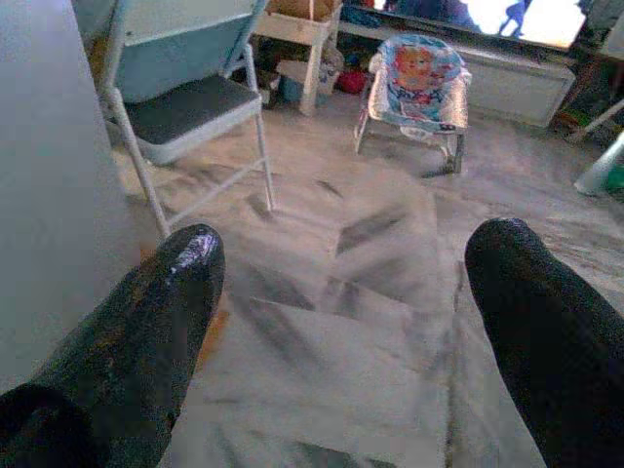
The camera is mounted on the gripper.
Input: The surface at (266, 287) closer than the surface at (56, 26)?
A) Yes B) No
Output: B
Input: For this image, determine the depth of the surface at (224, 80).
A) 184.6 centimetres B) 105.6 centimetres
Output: B
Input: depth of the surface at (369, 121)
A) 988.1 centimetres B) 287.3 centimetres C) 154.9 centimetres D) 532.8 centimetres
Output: C
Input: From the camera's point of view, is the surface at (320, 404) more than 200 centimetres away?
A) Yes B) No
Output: B
